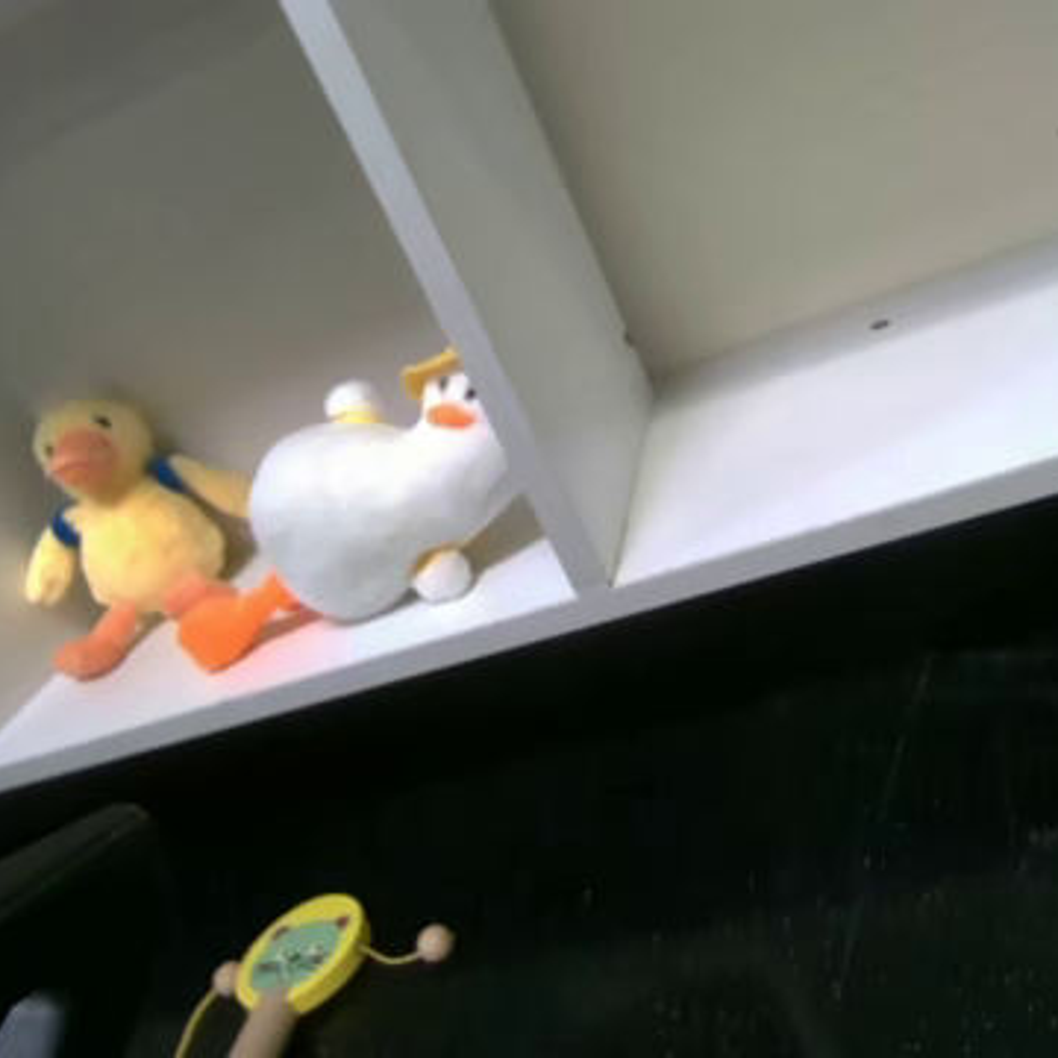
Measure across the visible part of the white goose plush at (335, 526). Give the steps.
Physical span ≈ 7.3 cm
Endpoints: (303, 430), (364, 614)
Apparent span = sqrt((364 - 303)^2 + (614 - 430)^2) = 194 px
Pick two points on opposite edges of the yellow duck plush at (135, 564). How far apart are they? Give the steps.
Physical span ≈ 10.6 cm
Endpoints: (131, 645), (144, 425)
Apparent span = sqrt((144 - 131)^2 + (645 - 425)^2) = 220 px
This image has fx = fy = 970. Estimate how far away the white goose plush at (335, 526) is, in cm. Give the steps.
Depth = focal length * physical span / apparent span = 970 * 7.3 / 194 = 36.5 cm
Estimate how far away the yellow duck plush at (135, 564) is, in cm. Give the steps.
Depth = focal length * physical span / apparent span = 970 * 10.6 / 220 = 46.7 cm
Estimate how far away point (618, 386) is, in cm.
41.2
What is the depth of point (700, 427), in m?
0.409
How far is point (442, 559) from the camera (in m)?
0.356
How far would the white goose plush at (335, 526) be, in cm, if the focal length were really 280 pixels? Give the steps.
Depth = focal length * physical span / apparent span = 280 * 7.3 / 194 = 10.5 cm
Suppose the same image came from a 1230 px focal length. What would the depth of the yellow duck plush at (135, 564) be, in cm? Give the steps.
Depth = focal length * physical span / apparent span = 1230 * 10.6 / 220 = 59.3 cm
